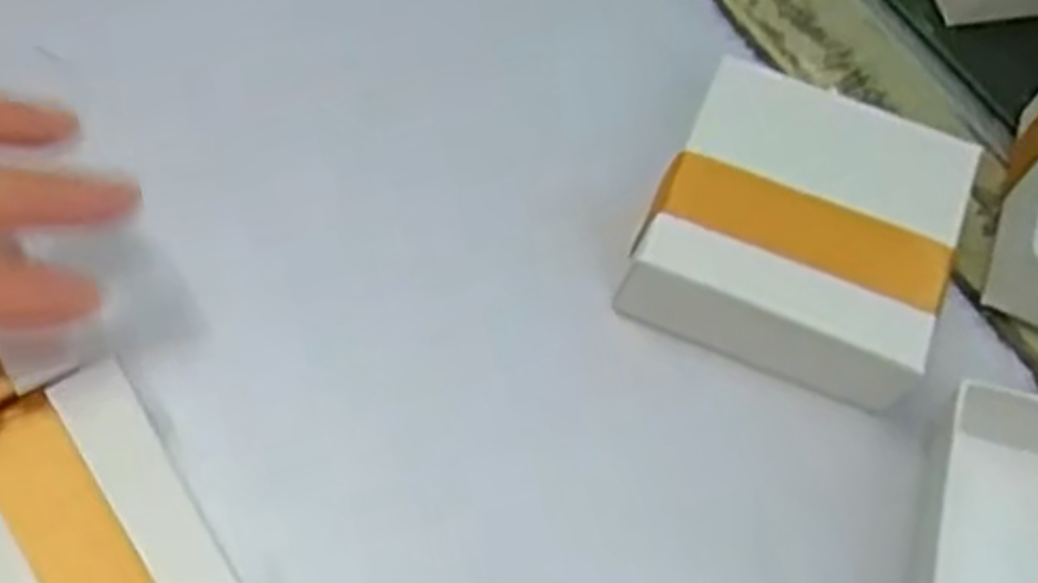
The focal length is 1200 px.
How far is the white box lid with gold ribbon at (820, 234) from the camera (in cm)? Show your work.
Endpoints: (658, 186), (946, 294)
Real size ≈ 7.8 cm
Size in pixels = sqrt((946 - 658)^2 + (294 - 186)^2) = 308 px
Distance = focal length * real size / size in pixels = 1200 * 7.8 / 308 = 30.4 cm
